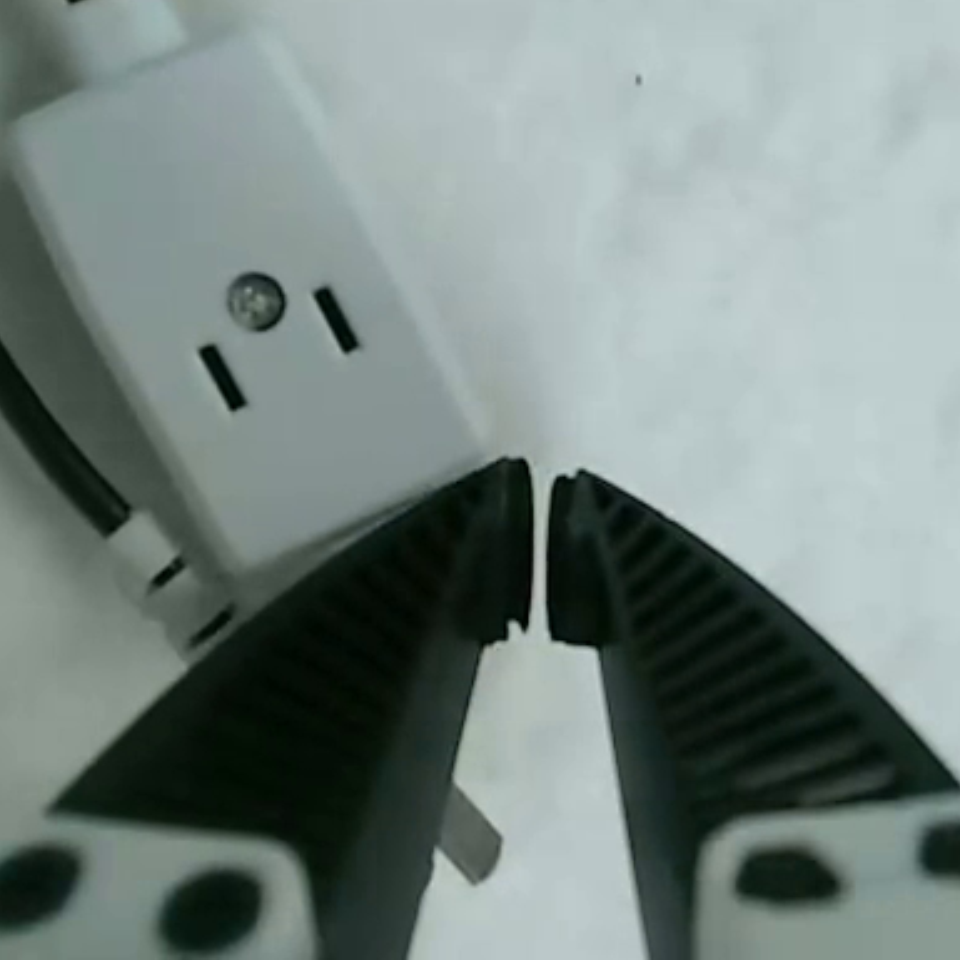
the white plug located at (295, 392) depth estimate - 11 centimetres
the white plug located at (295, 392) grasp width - 3 centimetres
